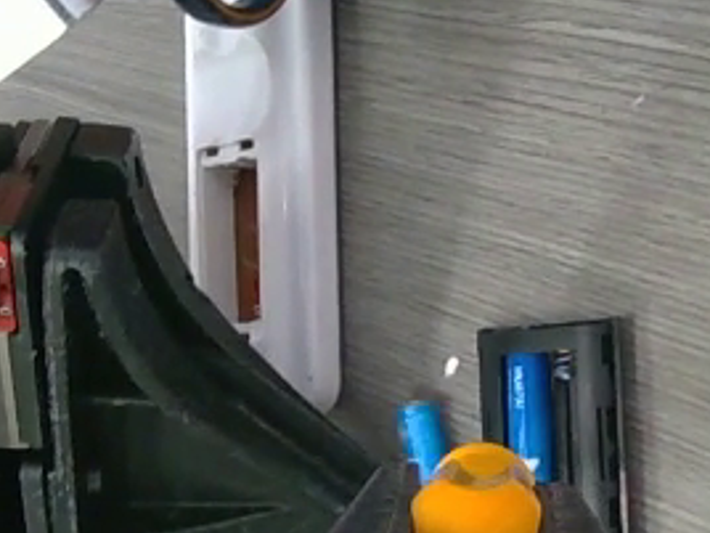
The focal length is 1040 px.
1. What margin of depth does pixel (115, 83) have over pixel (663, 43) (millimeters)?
~127 mm
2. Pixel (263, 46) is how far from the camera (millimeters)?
~299 mm
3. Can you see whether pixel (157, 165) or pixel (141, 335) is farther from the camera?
pixel (157, 165)
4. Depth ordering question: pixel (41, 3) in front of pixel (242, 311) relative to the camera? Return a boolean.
true
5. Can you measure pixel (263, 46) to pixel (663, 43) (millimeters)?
~112 mm
